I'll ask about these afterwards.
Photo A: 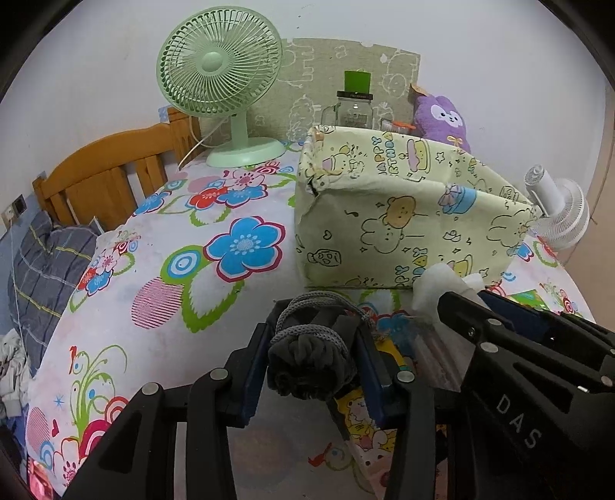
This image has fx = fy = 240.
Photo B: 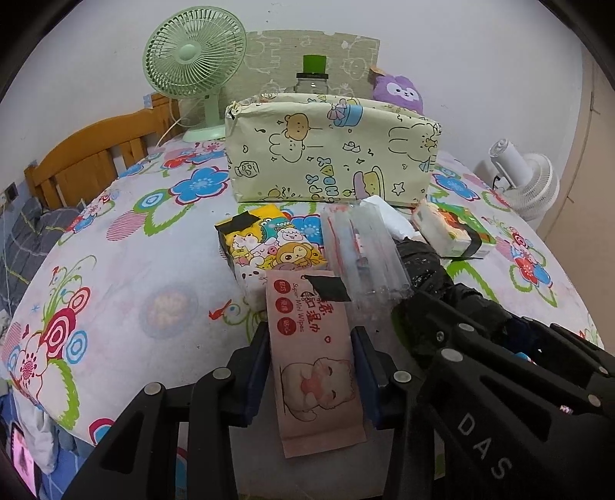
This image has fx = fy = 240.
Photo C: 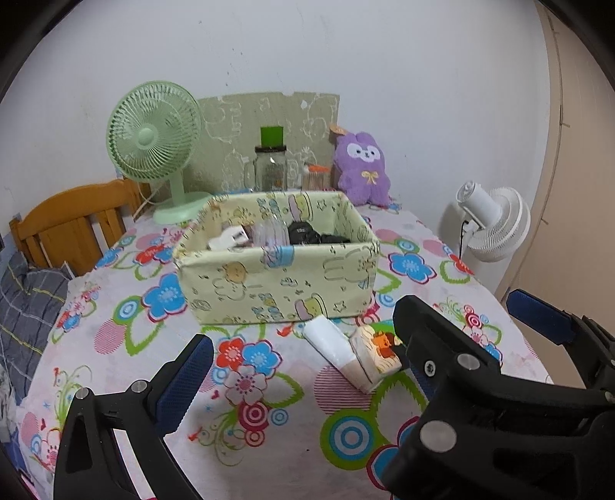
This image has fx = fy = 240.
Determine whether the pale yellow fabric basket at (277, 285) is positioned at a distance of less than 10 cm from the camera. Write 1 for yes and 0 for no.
0
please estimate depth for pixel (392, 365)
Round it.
18 cm, roughly.
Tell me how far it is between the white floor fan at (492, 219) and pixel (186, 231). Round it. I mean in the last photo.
Close to 81 cm.
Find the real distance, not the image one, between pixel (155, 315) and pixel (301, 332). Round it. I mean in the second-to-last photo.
That's roughly 10 cm.
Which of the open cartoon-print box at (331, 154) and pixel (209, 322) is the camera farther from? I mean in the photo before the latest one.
Looks like the open cartoon-print box at (331, 154).
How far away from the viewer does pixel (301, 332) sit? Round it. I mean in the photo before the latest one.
Approximately 10 cm.
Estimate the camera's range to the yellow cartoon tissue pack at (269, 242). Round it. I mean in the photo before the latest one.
About 15 cm from the camera.
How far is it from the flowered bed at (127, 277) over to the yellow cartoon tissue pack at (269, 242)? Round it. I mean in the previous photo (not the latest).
Straight line: 13 cm.
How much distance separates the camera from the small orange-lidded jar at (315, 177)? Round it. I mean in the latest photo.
It's about 56 cm away.
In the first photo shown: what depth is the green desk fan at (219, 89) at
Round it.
I'd say 27 cm.
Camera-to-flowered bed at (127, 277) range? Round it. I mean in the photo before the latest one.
About 15 cm from the camera.
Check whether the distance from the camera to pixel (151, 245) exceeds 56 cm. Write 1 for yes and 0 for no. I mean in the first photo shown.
0
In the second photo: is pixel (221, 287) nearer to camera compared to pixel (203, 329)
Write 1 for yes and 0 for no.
0
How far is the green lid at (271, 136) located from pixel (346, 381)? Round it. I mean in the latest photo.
Roughly 48 cm in a straight line.
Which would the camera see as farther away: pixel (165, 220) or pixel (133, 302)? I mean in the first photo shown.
Pixel (165, 220).
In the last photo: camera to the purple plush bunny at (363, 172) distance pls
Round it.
It's about 53 cm away.
